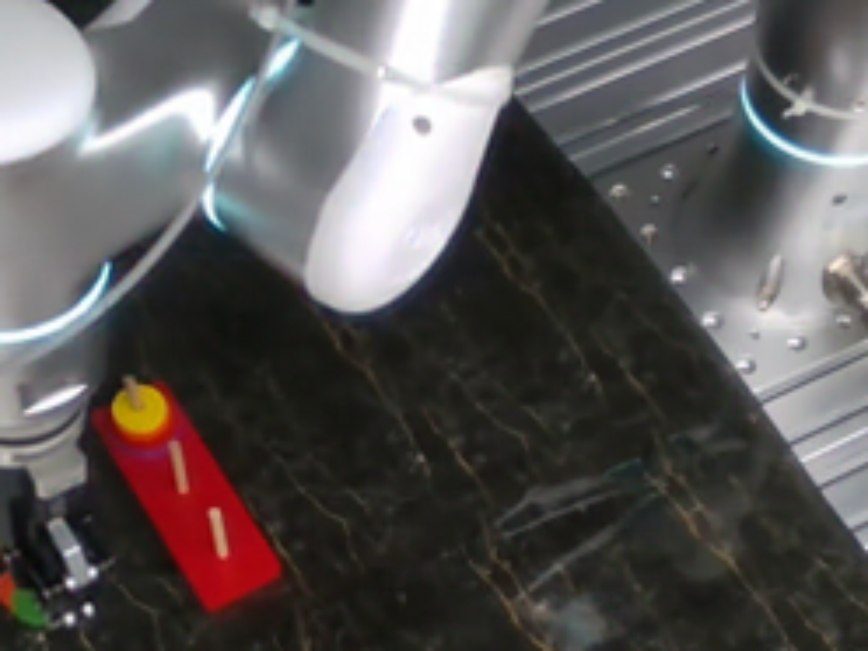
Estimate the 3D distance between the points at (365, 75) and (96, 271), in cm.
15.6
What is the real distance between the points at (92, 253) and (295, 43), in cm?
12.6
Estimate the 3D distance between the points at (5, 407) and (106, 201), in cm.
12.7
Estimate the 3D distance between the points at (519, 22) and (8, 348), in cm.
26.2
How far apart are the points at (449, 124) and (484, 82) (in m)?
0.022
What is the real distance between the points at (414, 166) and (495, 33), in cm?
6.1
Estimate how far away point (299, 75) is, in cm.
66.1
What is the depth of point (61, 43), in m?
0.603
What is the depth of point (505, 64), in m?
0.663
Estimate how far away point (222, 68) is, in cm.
66.6
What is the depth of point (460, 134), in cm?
66.6
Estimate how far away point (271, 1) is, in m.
0.697
